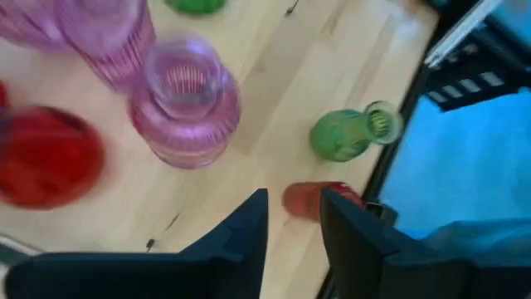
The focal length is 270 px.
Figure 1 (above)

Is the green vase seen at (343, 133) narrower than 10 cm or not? Yes.
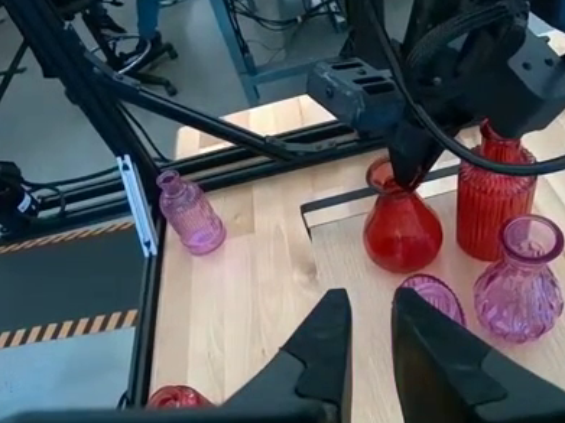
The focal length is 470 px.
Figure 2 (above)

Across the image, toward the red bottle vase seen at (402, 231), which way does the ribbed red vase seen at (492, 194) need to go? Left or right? left
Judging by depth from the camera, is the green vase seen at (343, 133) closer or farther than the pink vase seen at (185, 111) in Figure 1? farther
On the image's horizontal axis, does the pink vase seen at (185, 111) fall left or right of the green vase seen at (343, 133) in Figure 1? left
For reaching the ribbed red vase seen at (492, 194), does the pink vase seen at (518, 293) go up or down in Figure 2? up
